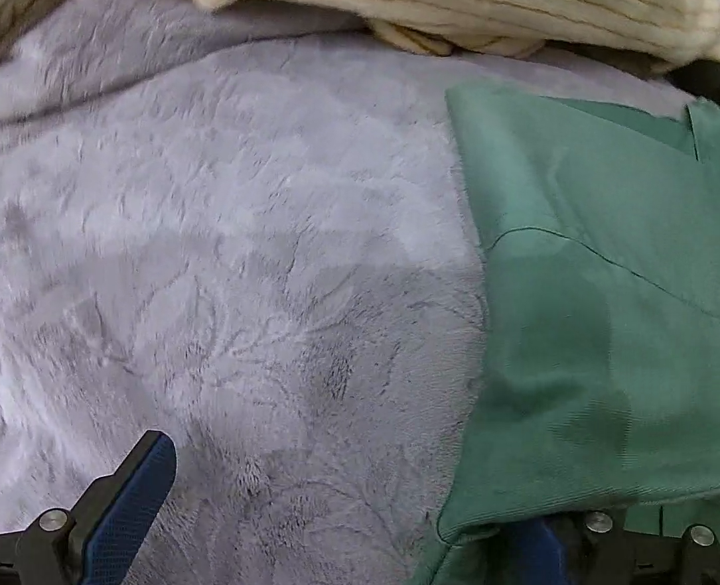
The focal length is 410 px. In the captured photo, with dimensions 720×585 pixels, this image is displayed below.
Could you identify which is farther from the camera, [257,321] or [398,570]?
[257,321]

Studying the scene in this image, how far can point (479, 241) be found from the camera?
0.158m

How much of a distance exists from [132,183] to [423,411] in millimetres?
158

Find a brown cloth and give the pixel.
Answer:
(8, 22)

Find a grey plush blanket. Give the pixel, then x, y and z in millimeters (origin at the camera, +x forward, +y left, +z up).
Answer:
(160,268), at (144, 76, 10)

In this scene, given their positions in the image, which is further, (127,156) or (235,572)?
(127,156)

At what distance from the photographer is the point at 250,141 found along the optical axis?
184 mm

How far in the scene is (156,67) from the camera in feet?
0.656

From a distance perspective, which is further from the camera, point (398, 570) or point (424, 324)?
point (424, 324)

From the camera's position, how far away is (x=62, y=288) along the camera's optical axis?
0.132 meters

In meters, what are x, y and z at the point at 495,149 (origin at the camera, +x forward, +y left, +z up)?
(0.163, -0.059, 0.062)

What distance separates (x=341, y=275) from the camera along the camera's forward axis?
0.149 m

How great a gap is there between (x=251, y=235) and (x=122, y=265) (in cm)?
5.4

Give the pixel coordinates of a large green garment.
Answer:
(651,294)

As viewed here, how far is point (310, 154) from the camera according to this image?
0.598 feet

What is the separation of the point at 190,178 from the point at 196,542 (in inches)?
5.84

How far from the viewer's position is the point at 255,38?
0.739ft

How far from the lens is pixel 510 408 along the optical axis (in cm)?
10.4

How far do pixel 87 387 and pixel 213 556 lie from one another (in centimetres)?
7.3

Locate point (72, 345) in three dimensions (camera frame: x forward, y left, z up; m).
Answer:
(0.122, 0.105, -0.018)
